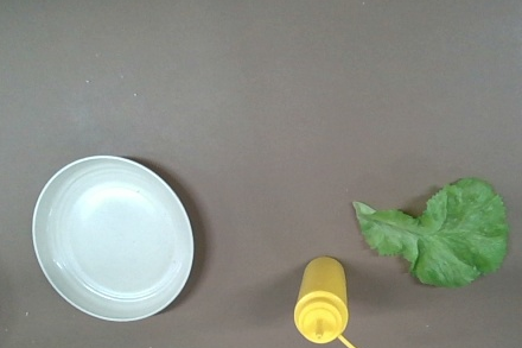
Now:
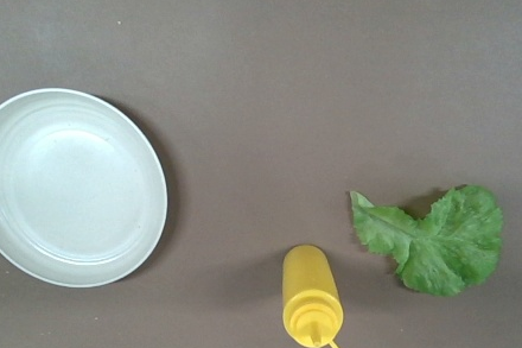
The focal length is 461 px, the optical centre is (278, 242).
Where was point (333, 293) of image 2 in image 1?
[340, 294]
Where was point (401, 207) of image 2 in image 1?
[401, 209]
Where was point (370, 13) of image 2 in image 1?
[342, 44]
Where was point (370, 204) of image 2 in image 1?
[372, 210]
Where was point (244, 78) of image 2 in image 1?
[243, 120]
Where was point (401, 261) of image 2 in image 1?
[412, 260]
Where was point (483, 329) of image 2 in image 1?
[509, 315]
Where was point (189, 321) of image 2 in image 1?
[229, 340]
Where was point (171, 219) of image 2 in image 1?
[199, 250]
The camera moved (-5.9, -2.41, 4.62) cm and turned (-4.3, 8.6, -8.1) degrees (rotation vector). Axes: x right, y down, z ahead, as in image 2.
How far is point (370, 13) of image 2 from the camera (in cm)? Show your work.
Match in image 1: (342, 44)
Lens distortion: small
Without the rotation = (342, 44) rotated by (4.3, -8.6, 8.1) degrees = (304, 11)
Disparity in x = 304 - 370 = -66 px
Pixels from centre = 304 - 278 = 26 px
Depth = (focal length × move right - pixels from centre × move ahead) / disparity = (461 × (-5.9) - 26 × 4.62) / (-66) = (-2719.9 - 120.12) / (-66) = -2840.02 / (-66) = 43.0 cm
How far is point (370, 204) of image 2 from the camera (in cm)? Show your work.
Match in image 1: (372, 210)
Lens distortion: small
Without the rotation = (372, 210) rotated by (4.3, -8.6, 8.1) degrees = (308, 185)
Disparity in x = 308 - 370 = -62 px
Pixels from centre = 308 - 278 = 30 px
Depth = (focal length × move right - pixels from centre × move ahead) / disparity = (461 × (-5.9) - 30 × 4.62) / (-62) = (-2719.9 - 138.6) / (-62) = -2858.5 / (-62) = 46.1 cm
